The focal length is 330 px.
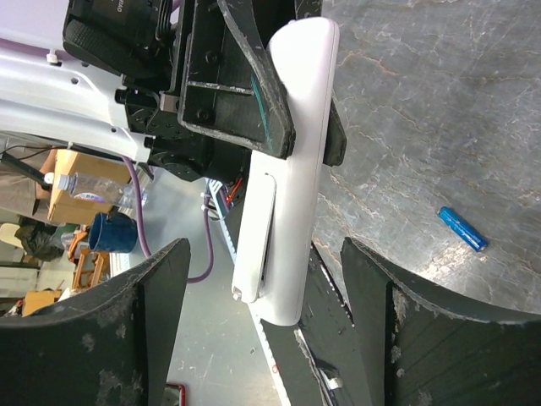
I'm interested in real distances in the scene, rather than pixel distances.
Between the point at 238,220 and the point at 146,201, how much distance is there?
1.259 feet

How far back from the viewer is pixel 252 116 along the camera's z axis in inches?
5.86

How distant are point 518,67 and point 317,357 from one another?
0.311 meters

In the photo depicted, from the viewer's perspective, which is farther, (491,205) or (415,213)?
(415,213)

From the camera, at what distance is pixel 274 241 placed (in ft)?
0.483

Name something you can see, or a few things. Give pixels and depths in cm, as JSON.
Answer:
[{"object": "long panel", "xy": [258, 229], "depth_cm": 14.9}]

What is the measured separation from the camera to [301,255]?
0.149 metres

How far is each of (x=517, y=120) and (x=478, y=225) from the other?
84 mm

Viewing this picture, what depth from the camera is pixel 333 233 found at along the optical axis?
1.166 feet

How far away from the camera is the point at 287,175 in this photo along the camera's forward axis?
0.142 m

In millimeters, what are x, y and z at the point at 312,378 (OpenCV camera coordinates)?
(44, 177, 333)

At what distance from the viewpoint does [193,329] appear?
51.7 centimetres

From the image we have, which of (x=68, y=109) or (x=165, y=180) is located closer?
(x=68, y=109)

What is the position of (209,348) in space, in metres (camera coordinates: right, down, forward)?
(-0.086, 0.210, 0.475)

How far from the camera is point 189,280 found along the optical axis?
43.3 centimetres

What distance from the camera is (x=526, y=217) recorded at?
0.757 feet

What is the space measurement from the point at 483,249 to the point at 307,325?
18.8cm

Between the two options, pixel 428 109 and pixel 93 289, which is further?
pixel 428 109
